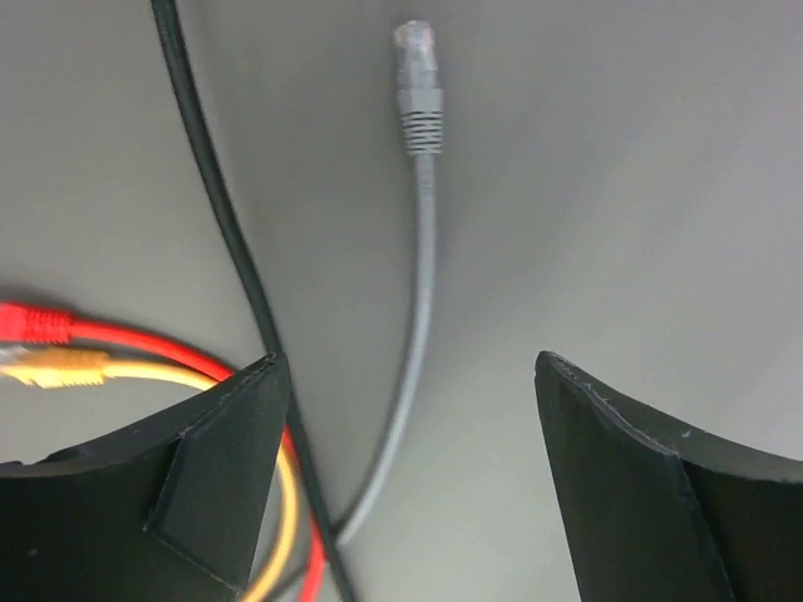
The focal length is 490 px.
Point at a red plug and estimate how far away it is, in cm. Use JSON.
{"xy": [23, 322], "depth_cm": 18.2}
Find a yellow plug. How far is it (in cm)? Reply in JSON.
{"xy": [48, 369], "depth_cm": 18.6}
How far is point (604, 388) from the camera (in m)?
0.112
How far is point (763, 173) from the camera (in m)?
0.213
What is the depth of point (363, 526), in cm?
23.9
